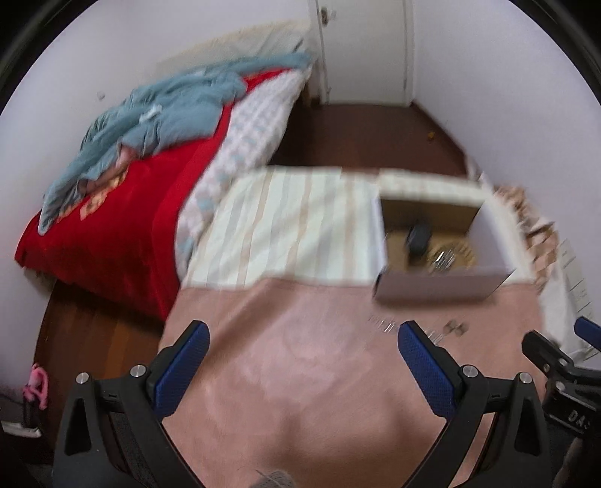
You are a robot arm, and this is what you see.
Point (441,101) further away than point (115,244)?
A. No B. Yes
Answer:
B
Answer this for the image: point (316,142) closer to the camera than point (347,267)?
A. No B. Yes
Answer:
A
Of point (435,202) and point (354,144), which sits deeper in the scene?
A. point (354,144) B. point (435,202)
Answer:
A
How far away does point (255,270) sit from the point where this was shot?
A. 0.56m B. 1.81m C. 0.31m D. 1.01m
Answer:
C
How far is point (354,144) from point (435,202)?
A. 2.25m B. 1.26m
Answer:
B
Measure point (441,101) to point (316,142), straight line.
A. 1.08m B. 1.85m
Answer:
A
